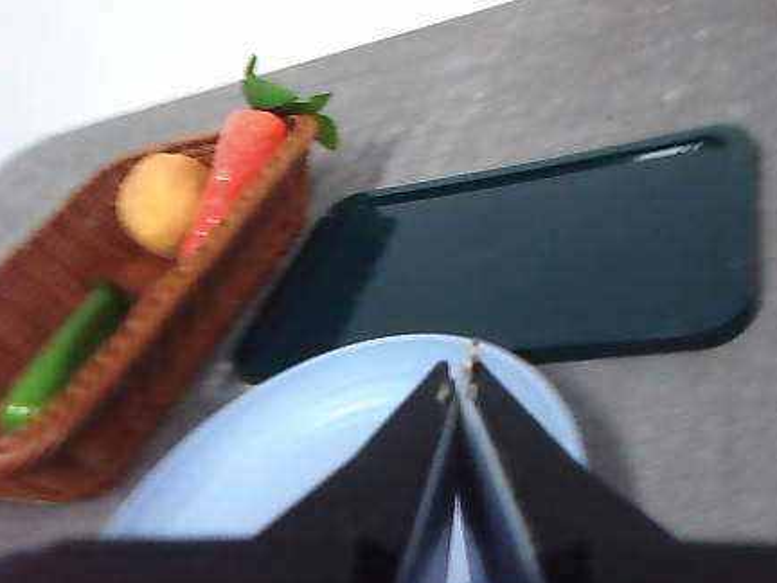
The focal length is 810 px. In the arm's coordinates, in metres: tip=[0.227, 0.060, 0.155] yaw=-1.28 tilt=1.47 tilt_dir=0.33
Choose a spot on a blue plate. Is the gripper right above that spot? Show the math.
Blue plate: pixel (292, 454)
Spot straight below the gripper: below the picture
Gap right in the picture ≈ -0.127 m
Gap up in the picture ≈ 0.175 m
Picture right, in the arm's axes = (cos(yaw), sin(yaw)) = (cos(-1.28), sin(-1.28)) = (0.287, -0.958)
Picture up, in the arm's axes = (-sin(yaw), cos(yaw)) = (0.958, 0.287)
Move = gap right * picture right + gap up * picture up = -0.127 * (0.287, -0.958) + 0.175 * (0.958, 0.287) = (0.131, 0.172) m
Target = tip + move = (0.227, 0.060) + (0.131, 0.172) = (0.358, 0.232) m
Length of the move = sqrt(0.131^2 + 0.172^2) = 0.216 m
Lined up (within 0.02 m)? 0.216 >= 0.02, so no
